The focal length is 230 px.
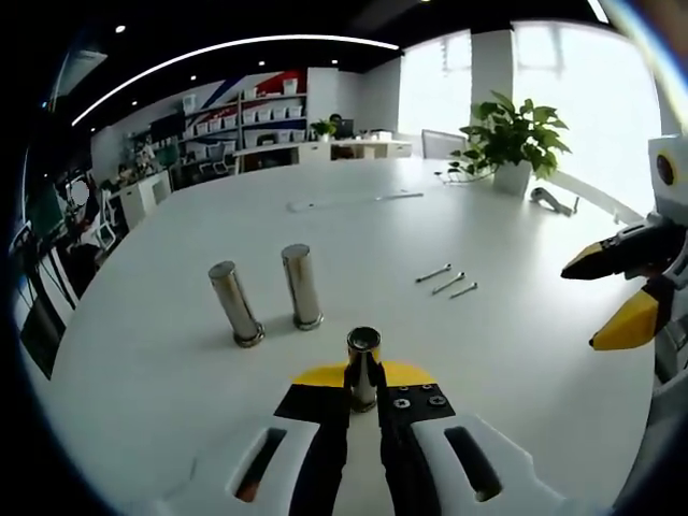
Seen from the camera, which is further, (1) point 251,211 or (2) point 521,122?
(2) point 521,122

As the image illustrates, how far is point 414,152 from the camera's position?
360.3 cm

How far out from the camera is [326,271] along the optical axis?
23.9 cm

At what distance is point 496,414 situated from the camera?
0.339 ft

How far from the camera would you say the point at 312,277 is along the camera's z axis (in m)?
0.16

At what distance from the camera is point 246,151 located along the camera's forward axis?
2662 millimetres

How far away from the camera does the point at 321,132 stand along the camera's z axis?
2862 millimetres

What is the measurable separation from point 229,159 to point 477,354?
509.6cm

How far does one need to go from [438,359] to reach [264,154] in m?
5.00

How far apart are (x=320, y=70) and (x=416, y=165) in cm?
518.5

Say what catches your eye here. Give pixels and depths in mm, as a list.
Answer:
- held pin [363, 359]: 91 mm

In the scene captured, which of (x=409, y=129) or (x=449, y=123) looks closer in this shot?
(x=449, y=123)

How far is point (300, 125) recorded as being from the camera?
4.32 m

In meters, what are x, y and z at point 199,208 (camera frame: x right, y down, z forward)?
(-0.391, -0.134, 0.452)

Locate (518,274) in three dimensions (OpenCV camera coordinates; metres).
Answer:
(0.201, 0.015, 0.234)

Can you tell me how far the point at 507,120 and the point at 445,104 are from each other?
2.97 meters

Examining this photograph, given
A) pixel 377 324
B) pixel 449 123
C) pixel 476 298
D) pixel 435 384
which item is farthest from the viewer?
pixel 449 123

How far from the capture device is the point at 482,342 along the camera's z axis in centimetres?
15.7
